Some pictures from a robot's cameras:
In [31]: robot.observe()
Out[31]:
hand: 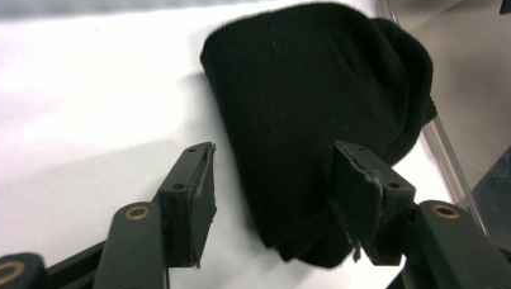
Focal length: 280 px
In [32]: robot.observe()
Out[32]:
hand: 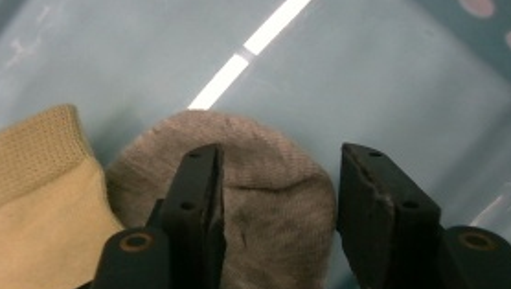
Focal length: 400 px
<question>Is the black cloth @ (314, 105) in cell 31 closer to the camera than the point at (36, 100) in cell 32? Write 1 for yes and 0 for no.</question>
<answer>1</answer>
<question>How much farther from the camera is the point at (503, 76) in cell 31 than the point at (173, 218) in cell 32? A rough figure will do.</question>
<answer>24 centimetres</answer>
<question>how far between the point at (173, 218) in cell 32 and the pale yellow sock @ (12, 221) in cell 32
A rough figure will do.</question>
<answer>5 centimetres</answer>
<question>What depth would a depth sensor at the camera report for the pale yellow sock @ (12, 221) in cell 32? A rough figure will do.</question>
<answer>9 centimetres</answer>
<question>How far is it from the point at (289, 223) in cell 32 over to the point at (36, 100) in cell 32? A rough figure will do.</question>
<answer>9 centimetres</answer>
